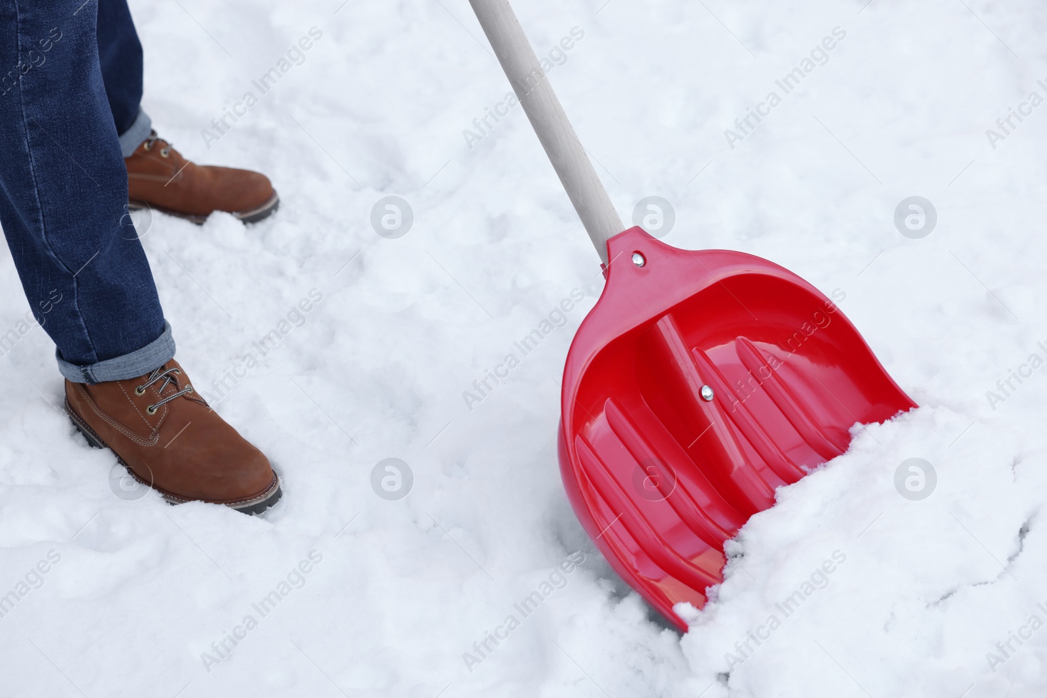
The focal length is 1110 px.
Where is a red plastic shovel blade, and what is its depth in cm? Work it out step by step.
Location: (704, 407)
Endpoints: (612, 564), (782, 269)
Size in the image = √((782 − 612)² + (564 − 269)²) = 340 px
Actual size ≈ 37.2 cm
Depth = focal length × actual size ÷ size in the image = 1110 × 37.2 ÷ 340 = 121.4 cm
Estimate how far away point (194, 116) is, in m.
1.769
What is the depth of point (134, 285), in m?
1.203
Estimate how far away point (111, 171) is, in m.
1.145
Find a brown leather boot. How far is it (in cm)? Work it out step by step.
Location: (173, 441)
Endpoints: (66, 382), (277, 497)
Size in the image = √((277 − 66)² + (497 − 382)²) = 240 px
Actual size ≈ 27.9 cm
Depth = focal length × actual size ÷ size in the image = 1110 × 27.9 ÷ 240 = 129.0 cm
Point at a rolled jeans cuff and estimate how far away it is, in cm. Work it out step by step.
Location: (124, 362)
Endpoints: (66, 377), (174, 349)
Size in the image = √((174 − 66)² + (377 − 349)²) = 112 px
Actual size ≈ 12.7 cm
Depth = focal length × actual size ÷ size in the image = 1110 × 12.7 ÷ 112 = 125.9 cm
